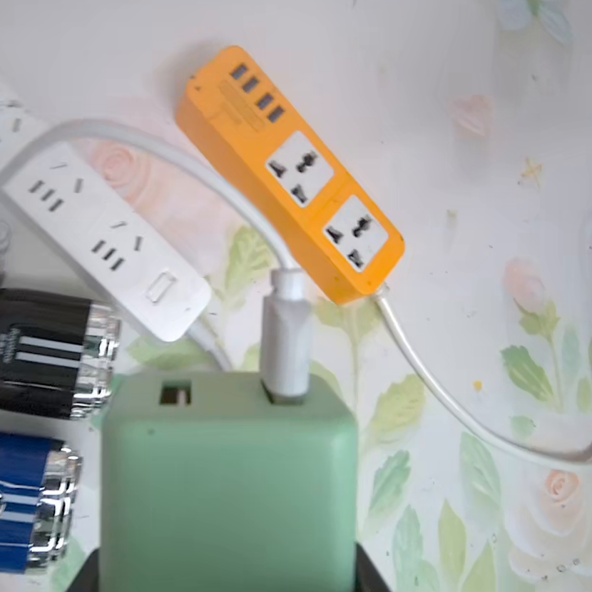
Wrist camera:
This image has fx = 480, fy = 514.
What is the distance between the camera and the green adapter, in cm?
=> 7.5 cm
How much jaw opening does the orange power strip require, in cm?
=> 5.4 cm
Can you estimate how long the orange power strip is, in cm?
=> 15.8 cm
